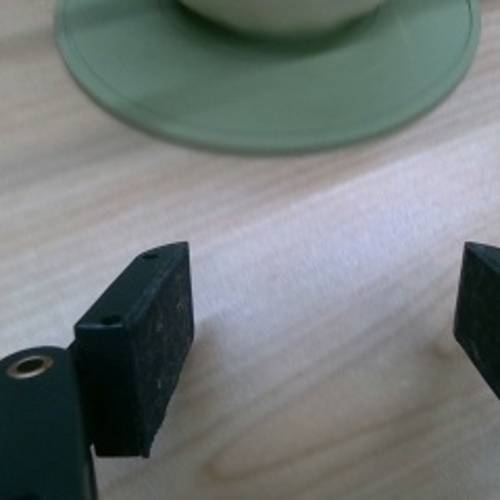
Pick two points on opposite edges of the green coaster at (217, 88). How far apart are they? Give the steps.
Actual span ≈ 13.0 cm
Opposite edges: (73, 76), (463, 76)
Span in the image = 463 - 73 = 390 px
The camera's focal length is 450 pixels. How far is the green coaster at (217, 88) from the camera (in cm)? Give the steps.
Depth = focal length * actual span / span in the image = 450 * 13.0 / 390 = 15.0 cm
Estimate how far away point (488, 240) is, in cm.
12.5
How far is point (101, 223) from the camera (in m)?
0.125
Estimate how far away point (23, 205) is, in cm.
12.8
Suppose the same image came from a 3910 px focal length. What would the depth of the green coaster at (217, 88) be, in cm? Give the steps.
Depth = focal length * actual span / span in the image = 3910 * 13.0 / 390 = 130.3 cm
